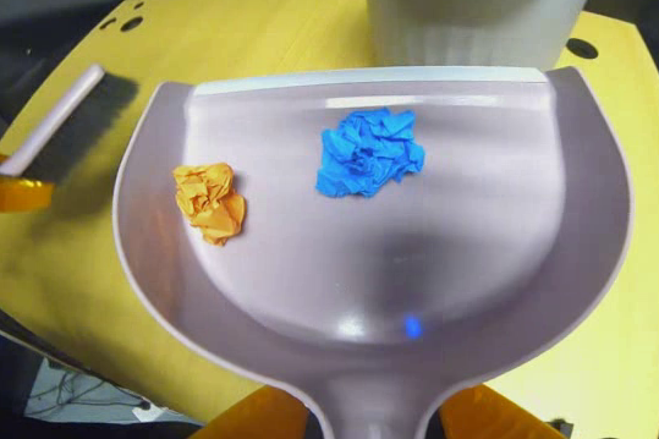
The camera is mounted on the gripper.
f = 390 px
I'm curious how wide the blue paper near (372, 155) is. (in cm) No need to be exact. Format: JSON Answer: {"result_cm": 4}
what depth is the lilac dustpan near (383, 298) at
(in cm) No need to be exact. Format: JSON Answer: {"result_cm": 14}
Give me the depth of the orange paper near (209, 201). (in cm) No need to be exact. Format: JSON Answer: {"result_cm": 16}
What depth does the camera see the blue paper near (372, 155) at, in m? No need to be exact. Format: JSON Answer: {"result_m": 0.16}
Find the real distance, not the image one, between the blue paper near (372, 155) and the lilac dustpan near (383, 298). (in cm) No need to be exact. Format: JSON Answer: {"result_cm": 6}
